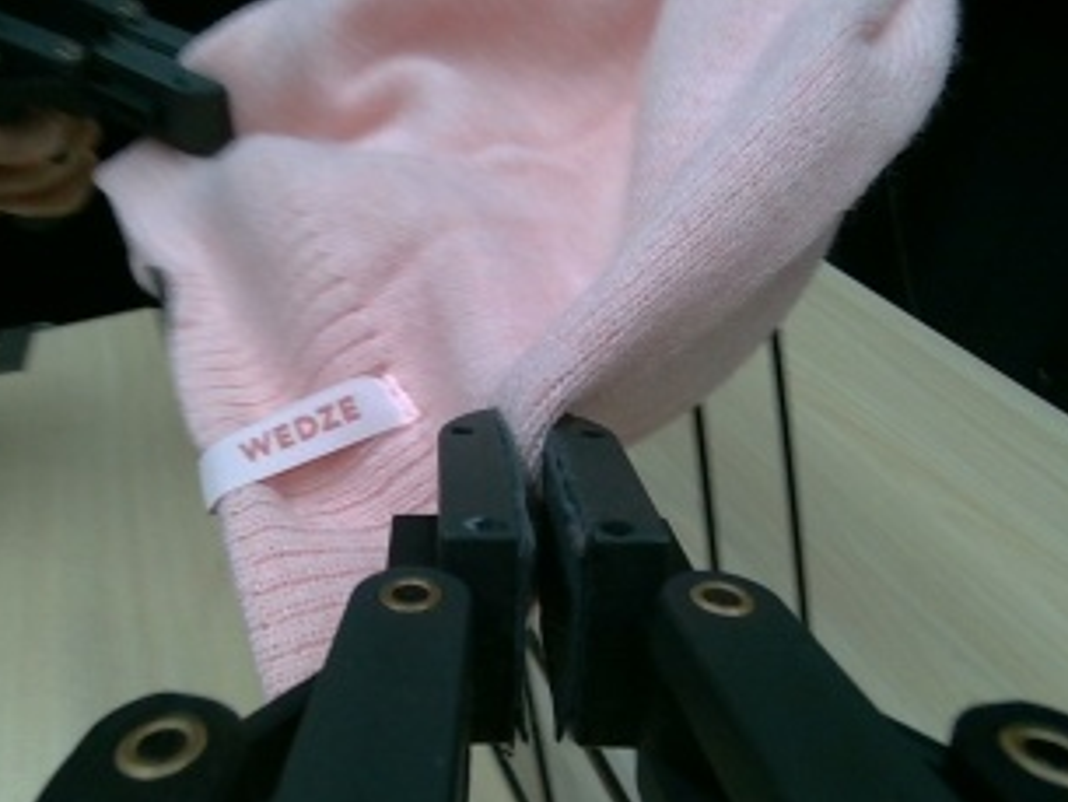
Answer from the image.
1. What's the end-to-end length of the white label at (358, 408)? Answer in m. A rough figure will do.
I'd say 0.04 meters.
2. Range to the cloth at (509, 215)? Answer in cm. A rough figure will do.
Around 17 centimeters.
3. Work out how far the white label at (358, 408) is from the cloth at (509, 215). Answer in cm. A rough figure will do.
The distance is about 6 centimeters.
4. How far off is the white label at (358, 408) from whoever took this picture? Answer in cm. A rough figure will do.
Somewhere near 15 centimeters.
